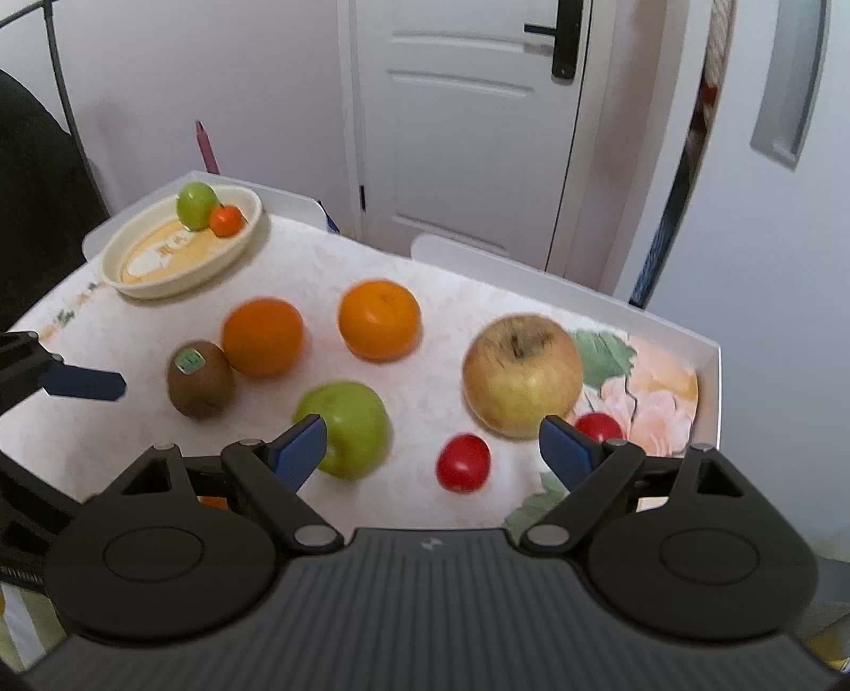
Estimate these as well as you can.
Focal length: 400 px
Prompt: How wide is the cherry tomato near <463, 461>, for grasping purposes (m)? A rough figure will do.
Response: Roughly 0.03m.

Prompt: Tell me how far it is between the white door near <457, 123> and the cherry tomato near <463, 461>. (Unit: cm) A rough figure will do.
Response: Roughly 117cm.

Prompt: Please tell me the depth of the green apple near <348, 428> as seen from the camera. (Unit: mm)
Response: Roughly 194mm.

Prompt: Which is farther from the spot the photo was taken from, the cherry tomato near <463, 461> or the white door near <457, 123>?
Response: The white door.

